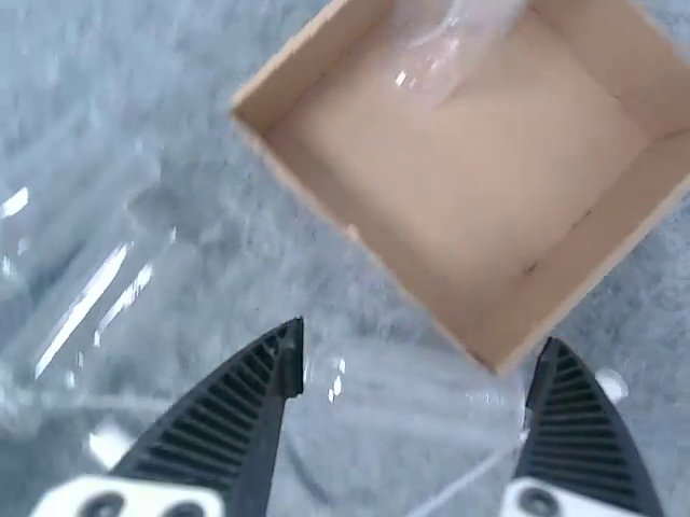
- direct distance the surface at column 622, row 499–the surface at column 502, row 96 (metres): 0.22
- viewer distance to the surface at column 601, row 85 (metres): 0.26
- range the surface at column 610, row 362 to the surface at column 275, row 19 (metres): 0.25
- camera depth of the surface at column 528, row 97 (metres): 0.26
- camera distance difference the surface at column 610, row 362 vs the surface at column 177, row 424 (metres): 0.17
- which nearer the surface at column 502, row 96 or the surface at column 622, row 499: surface at column 622, row 499
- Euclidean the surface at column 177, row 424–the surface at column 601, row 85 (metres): 0.27
